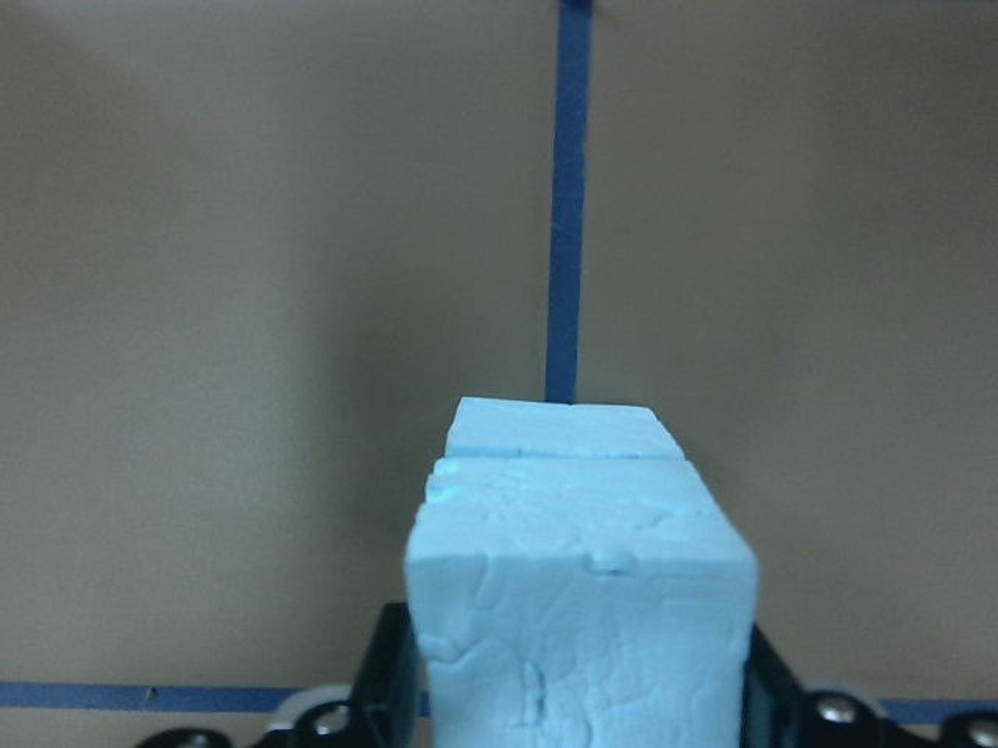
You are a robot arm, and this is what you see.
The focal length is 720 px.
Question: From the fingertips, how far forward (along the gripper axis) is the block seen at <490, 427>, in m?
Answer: 0.045 meters

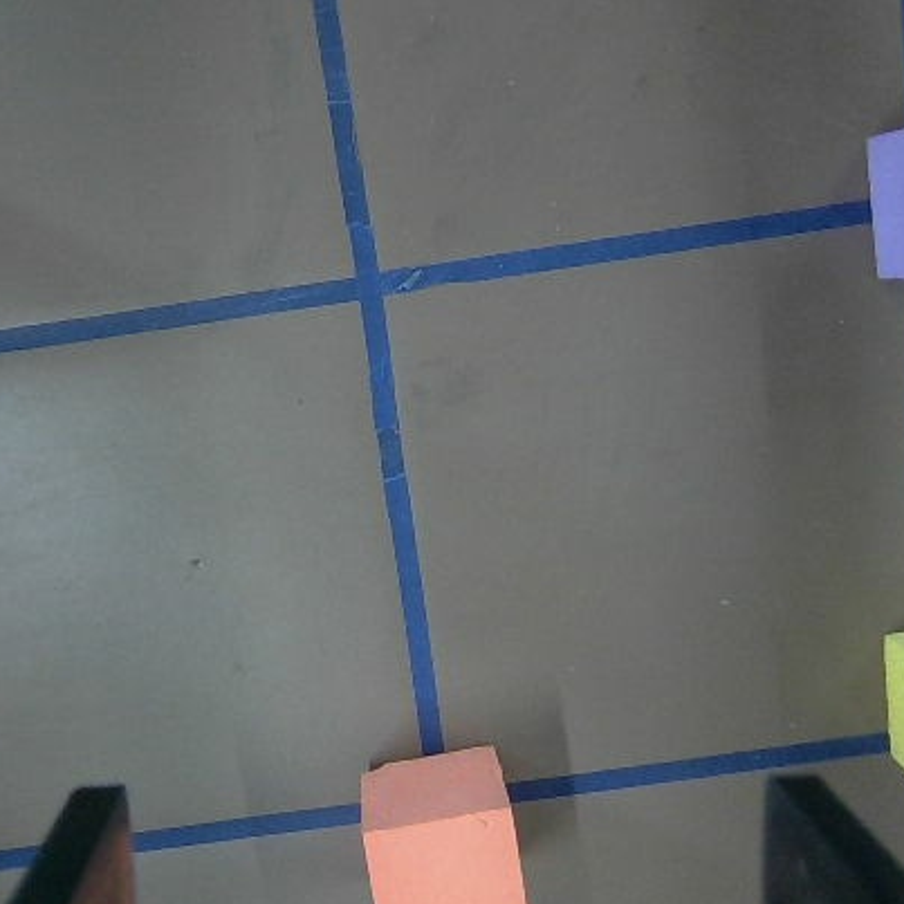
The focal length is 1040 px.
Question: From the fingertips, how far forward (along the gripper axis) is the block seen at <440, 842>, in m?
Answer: 0.234 meters

